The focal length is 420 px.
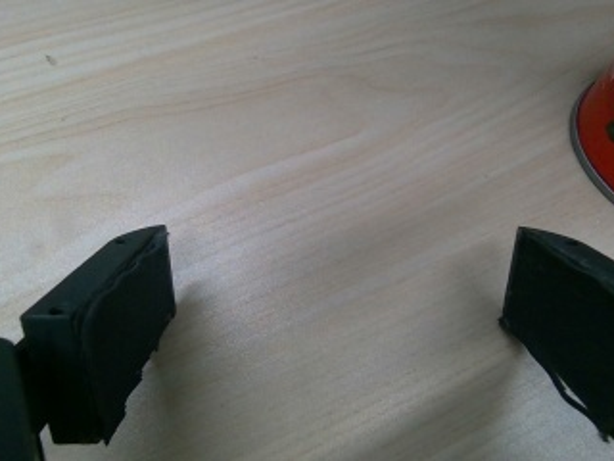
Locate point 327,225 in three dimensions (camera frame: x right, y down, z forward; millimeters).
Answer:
(5, -1, 114)

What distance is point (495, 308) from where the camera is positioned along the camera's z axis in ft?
0.338

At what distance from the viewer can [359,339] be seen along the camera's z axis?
9.9 centimetres

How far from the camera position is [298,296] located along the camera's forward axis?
0.104 meters

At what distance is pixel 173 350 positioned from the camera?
98 millimetres

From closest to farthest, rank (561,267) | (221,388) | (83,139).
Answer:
1. (561,267)
2. (221,388)
3. (83,139)

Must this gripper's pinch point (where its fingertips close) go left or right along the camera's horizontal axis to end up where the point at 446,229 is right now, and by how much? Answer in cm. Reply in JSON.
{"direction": "right", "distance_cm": 2.9}

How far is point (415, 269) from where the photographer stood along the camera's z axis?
108 millimetres

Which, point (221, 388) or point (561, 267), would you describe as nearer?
point (561, 267)

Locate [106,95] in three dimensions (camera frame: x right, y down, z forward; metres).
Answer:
(-0.066, -0.045, 0.137)

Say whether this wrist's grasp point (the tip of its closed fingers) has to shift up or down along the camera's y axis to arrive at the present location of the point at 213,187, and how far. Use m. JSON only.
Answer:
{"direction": "up", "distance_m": 0.020}

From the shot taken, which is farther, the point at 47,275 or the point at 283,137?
the point at 283,137

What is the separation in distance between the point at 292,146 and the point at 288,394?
0.231ft

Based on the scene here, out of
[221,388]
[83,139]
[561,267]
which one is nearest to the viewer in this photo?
[561,267]

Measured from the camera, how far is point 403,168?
12.3cm

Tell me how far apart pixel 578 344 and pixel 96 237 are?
0.112 m

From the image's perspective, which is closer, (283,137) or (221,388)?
(221,388)

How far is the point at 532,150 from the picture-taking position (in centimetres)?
12.6

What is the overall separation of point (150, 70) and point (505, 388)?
14.3 cm

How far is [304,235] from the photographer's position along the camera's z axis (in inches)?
4.43

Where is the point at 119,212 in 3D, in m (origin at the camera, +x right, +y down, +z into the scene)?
(-0.052, -0.005, 0.116)

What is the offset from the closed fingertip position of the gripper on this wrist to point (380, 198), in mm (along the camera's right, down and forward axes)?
(12, -16, 4)

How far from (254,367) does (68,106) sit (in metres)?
0.104

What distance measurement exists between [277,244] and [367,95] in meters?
0.061

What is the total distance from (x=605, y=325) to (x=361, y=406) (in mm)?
50

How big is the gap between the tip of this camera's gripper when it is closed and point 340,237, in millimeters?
6

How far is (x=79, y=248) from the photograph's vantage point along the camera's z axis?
110 millimetres
